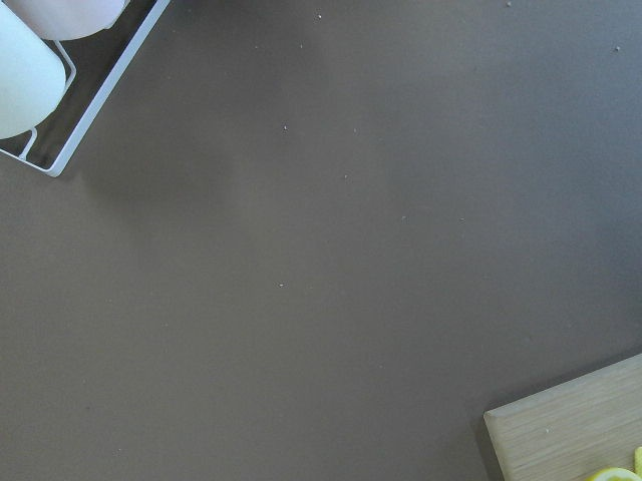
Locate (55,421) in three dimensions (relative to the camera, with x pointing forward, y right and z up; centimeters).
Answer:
(33.6, -19.2, -12.9)

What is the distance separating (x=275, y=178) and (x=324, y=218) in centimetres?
5.2

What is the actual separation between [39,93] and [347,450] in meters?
0.319

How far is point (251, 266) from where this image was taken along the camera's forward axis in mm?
369

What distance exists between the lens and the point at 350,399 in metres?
0.359

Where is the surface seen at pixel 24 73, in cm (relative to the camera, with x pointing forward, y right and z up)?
(26.6, -17.0, 9.7)

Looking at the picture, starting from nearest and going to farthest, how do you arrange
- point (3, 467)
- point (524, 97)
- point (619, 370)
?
point (3, 467), point (619, 370), point (524, 97)

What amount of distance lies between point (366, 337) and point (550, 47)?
31.5 cm

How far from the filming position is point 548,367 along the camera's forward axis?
37.8cm

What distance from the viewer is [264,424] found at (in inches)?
13.76

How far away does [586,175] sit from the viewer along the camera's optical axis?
41.0 cm

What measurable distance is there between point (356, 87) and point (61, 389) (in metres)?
0.333

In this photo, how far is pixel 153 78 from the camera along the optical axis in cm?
38.7

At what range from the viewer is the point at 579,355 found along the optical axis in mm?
382

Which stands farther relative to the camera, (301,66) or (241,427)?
(301,66)

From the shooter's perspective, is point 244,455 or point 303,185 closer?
point 244,455

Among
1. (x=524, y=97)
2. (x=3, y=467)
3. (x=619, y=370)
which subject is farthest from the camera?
(x=524, y=97)

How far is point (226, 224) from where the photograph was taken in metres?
0.372

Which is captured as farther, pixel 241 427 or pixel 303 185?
pixel 303 185

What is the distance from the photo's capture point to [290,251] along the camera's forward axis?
37.4 cm

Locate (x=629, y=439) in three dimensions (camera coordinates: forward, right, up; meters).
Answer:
(0.358, 0.238, -0.152)

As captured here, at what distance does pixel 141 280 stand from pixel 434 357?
9.31 inches

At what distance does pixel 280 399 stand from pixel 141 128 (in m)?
0.242
